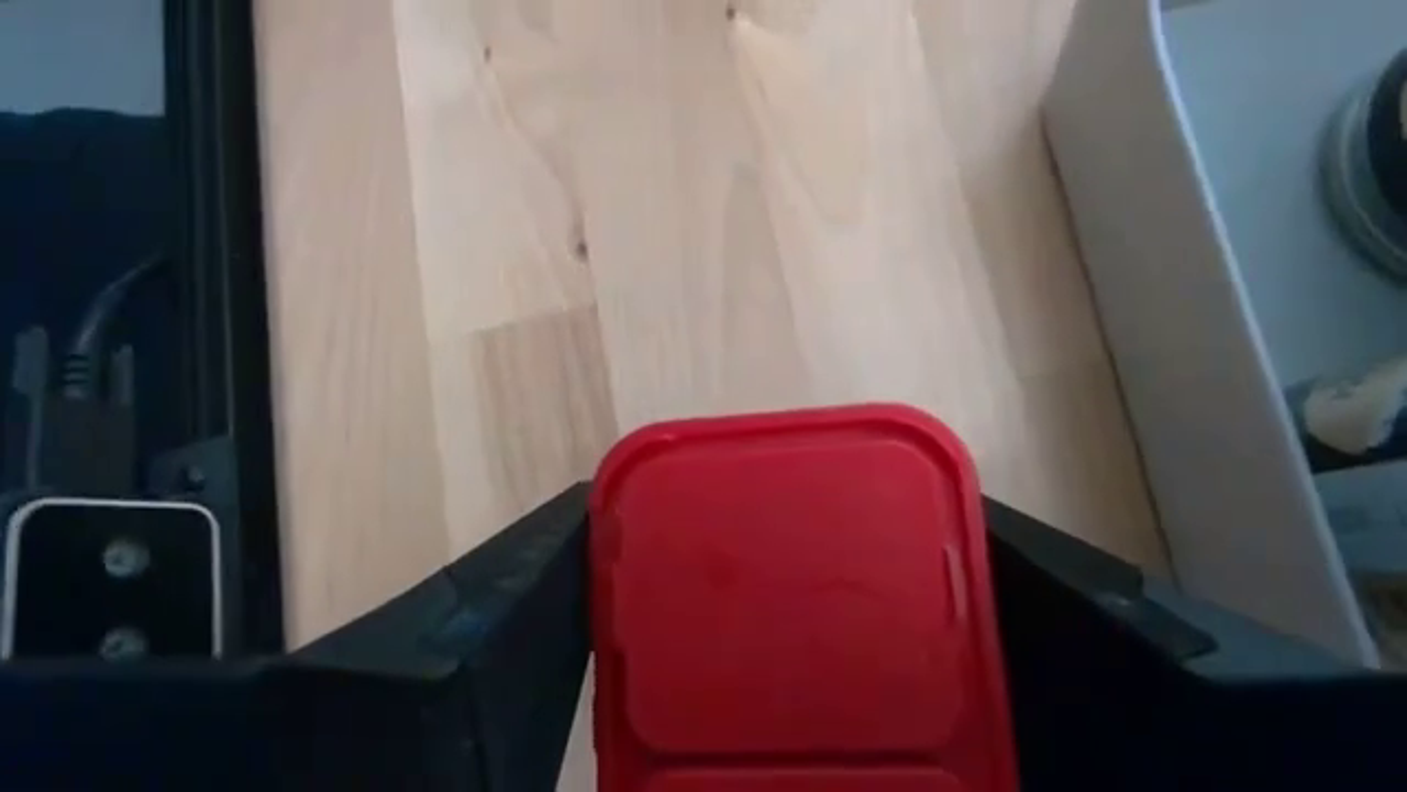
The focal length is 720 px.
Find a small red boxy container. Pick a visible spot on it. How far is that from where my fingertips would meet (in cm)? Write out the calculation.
Where the fingertips would meet: pixel (771, 518), depth ≈ 10.9 cm
Small red boxy container: pixel (794, 617), depth ≈ 8.0 cm
Forward = object depth − fingertip depth = 8.0 − 10.9 = -2.9 cm
Right of the fingertips ≈ 0.0 cm
Down from the fingertips ≈ 0.6 cm
Distance = √(forward² + right² + down²) = √((-2.9)² + 0.0² + 0.6²) = 3.0 cm
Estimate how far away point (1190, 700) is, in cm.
6.1
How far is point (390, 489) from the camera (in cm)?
18.2
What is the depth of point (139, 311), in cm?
19.1
